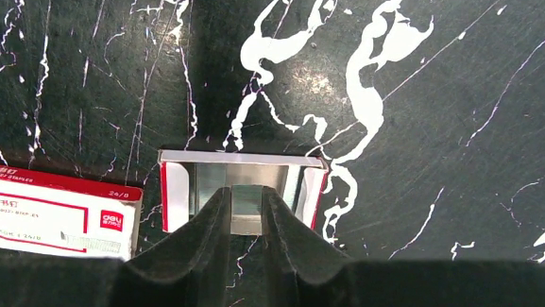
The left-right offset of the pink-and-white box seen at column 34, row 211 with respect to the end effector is 0.090 m to the left.
